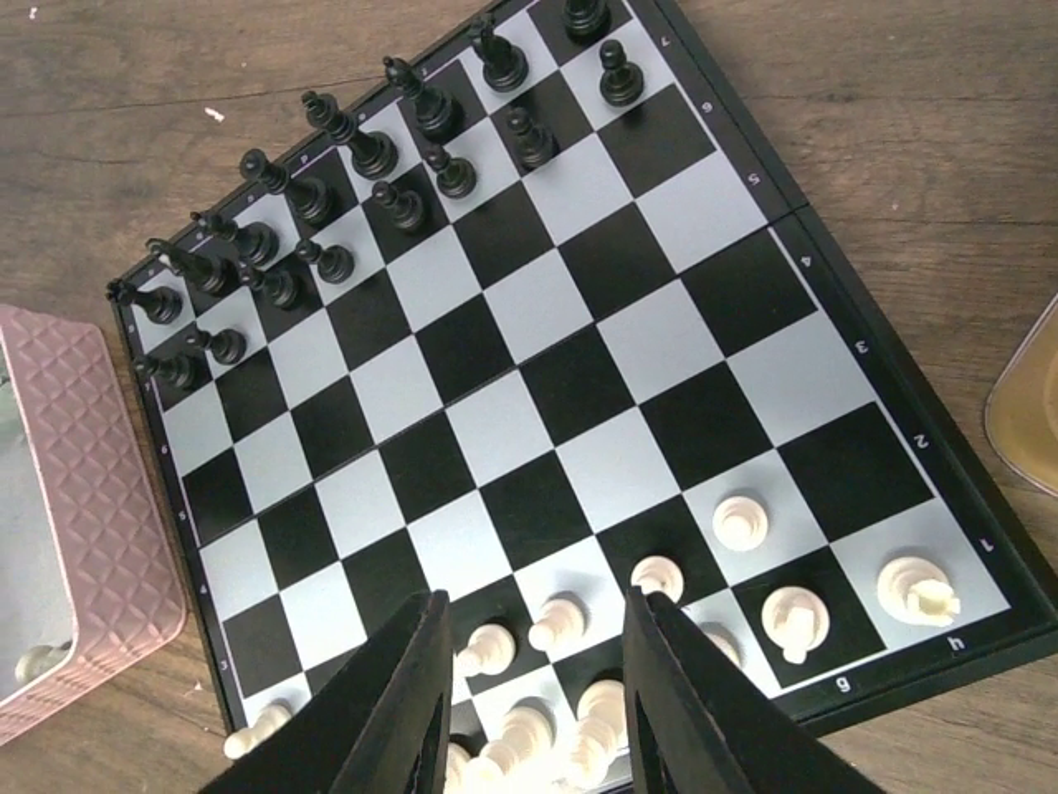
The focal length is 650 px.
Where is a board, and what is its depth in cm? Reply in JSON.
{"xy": [615, 339], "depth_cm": 21.9}
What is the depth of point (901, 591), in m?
0.17
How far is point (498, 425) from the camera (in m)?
0.23
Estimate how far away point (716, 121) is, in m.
0.22
